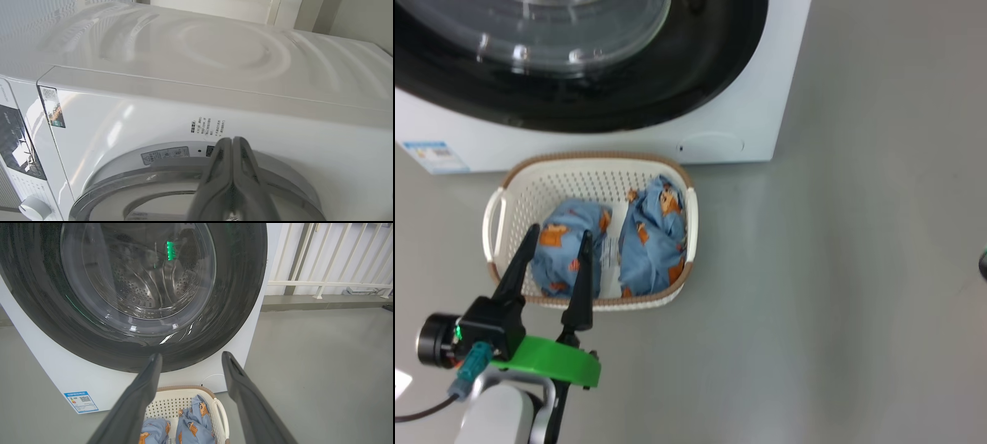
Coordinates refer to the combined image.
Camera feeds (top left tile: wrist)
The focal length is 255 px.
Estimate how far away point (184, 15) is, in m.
0.59
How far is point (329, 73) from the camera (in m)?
0.46
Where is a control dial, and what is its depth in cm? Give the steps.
Location: (34, 208)
Opposite edges: (25, 198), (45, 219)
Size in pixels = sqrt((45 - 25)^2 + (219 - 198)^2) = 29 px
Physical size: about 5.3 cm
Depth = focal length * physical size / size in pixels = 255 * 5.3 / 29 = 46.6 cm
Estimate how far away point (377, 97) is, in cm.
41.2
